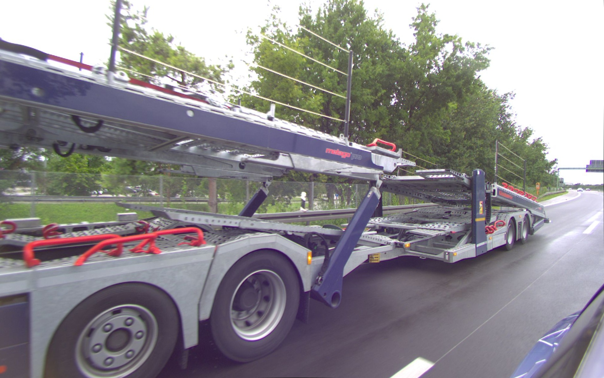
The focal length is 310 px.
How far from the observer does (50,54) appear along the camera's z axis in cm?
178

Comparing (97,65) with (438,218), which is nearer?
(97,65)

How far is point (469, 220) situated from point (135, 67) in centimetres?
688

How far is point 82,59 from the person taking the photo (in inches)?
75.6

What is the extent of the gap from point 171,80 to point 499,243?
7.40 metres

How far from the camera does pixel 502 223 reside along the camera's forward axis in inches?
295

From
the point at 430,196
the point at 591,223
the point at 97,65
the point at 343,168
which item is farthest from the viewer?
the point at 591,223

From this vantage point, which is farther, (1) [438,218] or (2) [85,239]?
(1) [438,218]

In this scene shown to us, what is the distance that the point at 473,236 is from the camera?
6284 millimetres

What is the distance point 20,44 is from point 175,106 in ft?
2.81

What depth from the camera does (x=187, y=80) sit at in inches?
90.4

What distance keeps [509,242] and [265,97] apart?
24.2 feet

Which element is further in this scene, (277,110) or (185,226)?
(185,226)

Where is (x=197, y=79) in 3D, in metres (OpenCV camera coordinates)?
(-0.75, -0.76, 2.33)

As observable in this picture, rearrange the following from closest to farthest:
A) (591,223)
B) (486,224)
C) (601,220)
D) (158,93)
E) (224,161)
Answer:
(158,93), (224,161), (486,224), (591,223), (601,220)

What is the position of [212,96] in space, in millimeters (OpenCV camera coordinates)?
(-678, -677, 2481)

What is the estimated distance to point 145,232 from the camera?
12.4ft

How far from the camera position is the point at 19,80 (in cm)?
171

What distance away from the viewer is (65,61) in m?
1.83

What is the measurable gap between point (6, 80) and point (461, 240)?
7899mm

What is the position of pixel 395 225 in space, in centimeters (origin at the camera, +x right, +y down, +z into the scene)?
(212, 82, 675)

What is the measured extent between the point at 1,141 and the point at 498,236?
8.33 m

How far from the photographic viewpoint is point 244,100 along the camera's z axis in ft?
9.07
